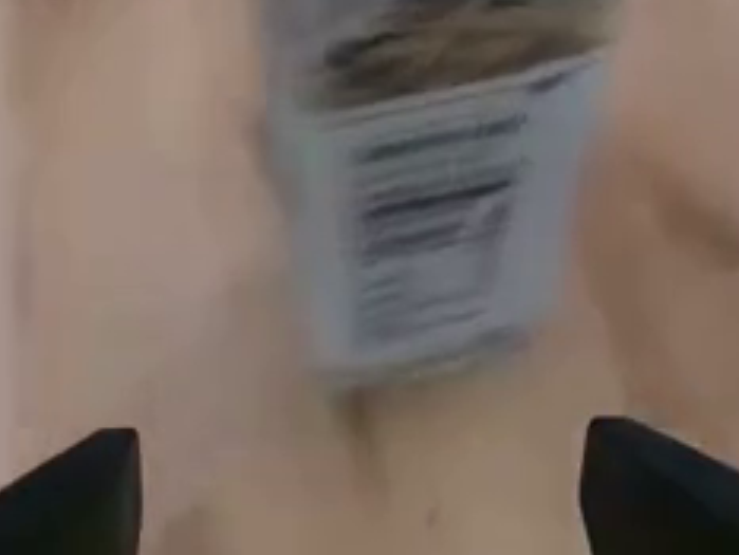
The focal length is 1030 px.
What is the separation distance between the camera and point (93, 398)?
20.4 cm

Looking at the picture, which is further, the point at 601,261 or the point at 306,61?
the point at 601,261

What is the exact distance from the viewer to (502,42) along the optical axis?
0.415ft

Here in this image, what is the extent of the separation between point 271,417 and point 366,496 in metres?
0.025

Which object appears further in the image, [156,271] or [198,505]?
[156,271]

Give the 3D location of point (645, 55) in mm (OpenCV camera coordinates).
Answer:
(64, -52, 247)

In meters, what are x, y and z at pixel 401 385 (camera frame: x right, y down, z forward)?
(0.006, 0.021, 0.203)

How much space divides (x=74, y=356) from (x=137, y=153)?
0.177 ft

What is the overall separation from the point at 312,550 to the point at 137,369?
0.052 metres

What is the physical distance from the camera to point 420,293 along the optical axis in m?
0.171

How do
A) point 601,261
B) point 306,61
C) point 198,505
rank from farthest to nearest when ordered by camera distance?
point 601,261 > point 198,505 > point 306,61

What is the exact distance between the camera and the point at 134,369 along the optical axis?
0.207 meters

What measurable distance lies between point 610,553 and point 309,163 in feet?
0.219

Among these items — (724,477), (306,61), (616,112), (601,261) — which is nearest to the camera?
(724,477)

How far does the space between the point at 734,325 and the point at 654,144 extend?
4.7cm

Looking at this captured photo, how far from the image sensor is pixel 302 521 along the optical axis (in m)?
0.189

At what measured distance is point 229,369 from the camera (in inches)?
8.13

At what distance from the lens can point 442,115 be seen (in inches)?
5.30

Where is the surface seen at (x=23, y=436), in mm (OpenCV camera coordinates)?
(-69, 32, 200)

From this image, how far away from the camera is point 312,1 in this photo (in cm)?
12.0

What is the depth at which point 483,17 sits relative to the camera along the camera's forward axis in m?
0.123

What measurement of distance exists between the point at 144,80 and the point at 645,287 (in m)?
0.127

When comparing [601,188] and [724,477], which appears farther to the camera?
[601,188]
